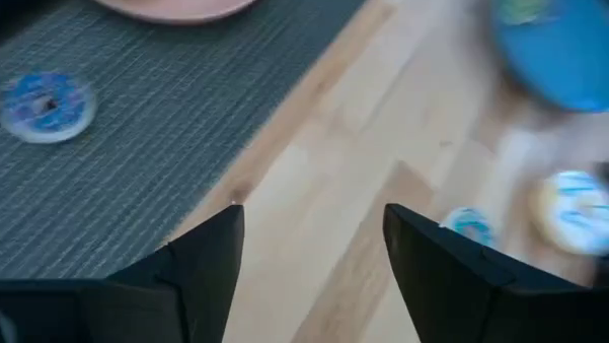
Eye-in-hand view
Are the gripper fingertips closer than 29 inches to the white donut seen at x=569, y=202? Return a boolean. -> True
